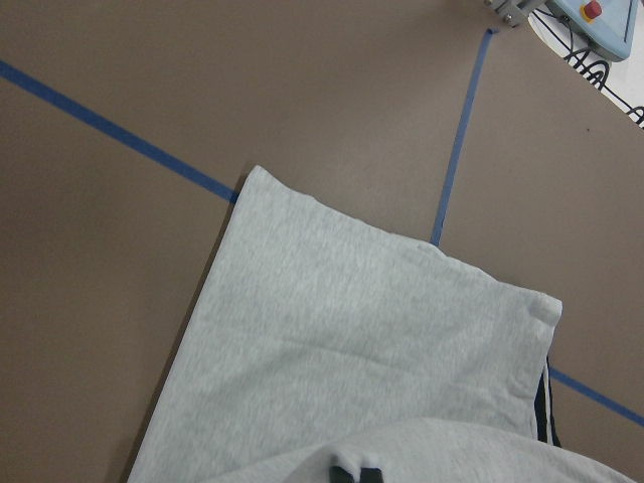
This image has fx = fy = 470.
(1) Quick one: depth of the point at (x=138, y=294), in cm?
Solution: ~31.1 cm
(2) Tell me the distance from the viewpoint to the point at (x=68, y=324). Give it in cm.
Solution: ~28.8 cm
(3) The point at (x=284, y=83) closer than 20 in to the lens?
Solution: yep
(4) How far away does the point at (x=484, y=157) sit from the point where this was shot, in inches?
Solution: ~19.7 in
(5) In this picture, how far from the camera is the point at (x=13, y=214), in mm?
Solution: ~289 mm
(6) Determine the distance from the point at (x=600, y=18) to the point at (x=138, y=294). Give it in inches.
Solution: ~36.6 in
